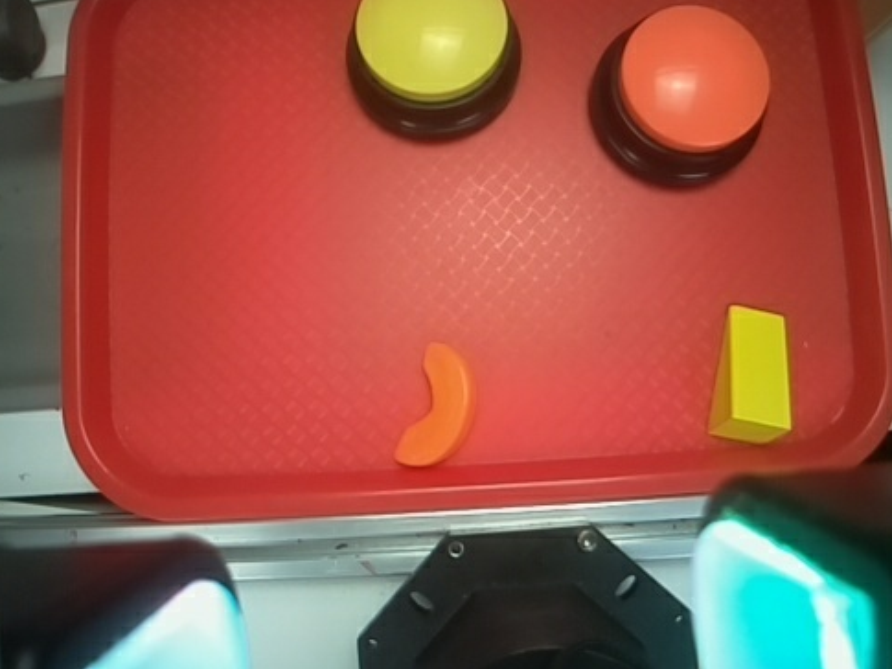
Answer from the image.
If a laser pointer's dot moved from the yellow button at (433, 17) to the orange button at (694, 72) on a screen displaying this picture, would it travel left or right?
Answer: Right.
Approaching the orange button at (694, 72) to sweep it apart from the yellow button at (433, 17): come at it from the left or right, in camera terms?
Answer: Left.
